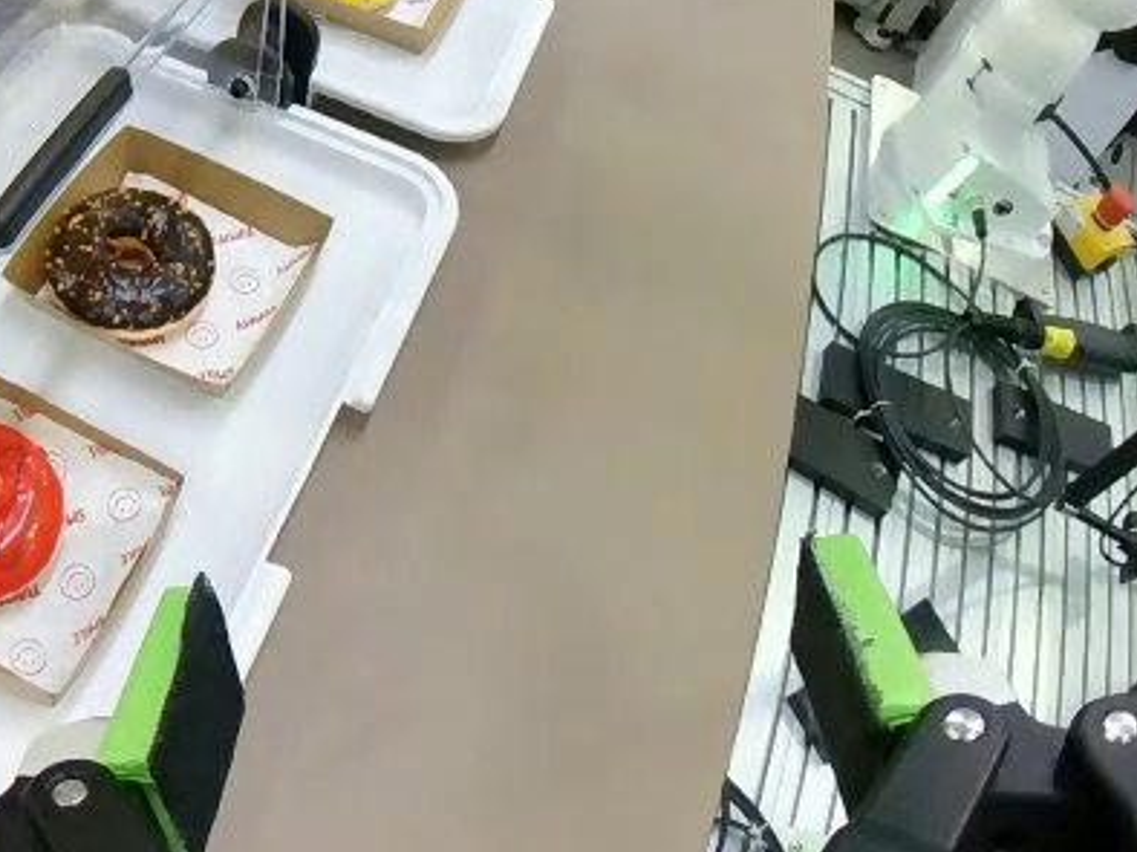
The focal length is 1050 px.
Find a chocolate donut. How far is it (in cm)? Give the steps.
Pixel: (128, 261)
Opposite edges: (60, 225), (207, 299)
Size in the image = sqrt((207 - 60)^2 + (299 - 225)^2) = 165 px
Actual size ≈ 9.2 cm
Distance = focal length * actual size / size in the image = 1050 * 9.2 / 165 = 58.5 cm
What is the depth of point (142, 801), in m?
0.097
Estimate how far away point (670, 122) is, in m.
0.760
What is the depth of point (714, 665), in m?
0.521
